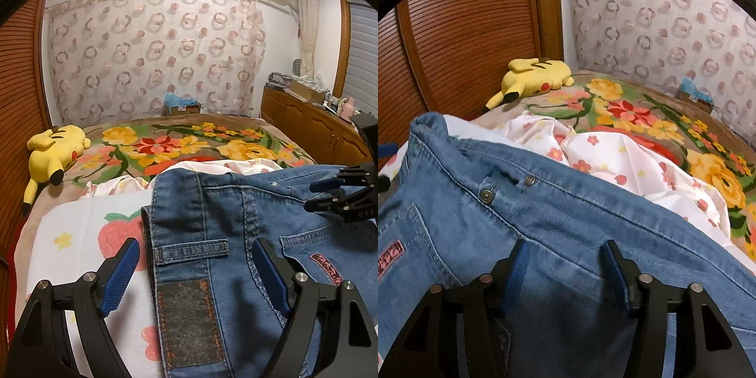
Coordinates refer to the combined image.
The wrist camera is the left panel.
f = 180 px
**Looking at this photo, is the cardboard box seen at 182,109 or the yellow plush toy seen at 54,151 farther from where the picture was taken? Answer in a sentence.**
I think the cardboard box.

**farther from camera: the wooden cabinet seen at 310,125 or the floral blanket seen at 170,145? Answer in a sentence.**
My answer is the wooden cabinet.

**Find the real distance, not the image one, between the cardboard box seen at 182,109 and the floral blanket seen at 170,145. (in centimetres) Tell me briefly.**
Estimated: 84.6 cm.

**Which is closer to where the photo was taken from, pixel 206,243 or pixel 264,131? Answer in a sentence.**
Pixel 206,243 is the nearer one.

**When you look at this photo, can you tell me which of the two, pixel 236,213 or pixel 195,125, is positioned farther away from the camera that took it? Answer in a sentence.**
Pixel 195,125 sits farther back.

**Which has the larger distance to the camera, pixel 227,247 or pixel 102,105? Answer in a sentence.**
Pixel 102,105 is the more distant one.

